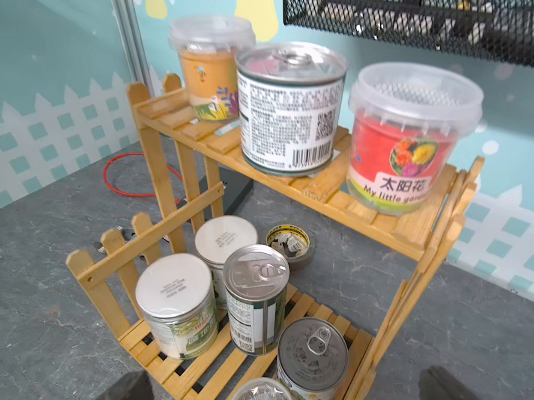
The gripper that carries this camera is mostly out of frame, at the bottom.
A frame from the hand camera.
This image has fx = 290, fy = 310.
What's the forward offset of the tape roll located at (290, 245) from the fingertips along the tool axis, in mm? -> 406mm
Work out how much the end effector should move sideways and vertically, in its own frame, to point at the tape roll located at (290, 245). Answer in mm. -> 8mm to the right, 177mm down
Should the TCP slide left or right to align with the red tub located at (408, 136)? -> right
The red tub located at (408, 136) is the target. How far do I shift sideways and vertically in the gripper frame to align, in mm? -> 63mm to the right, 62mm up
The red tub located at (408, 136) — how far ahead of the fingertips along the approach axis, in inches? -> 3.6in
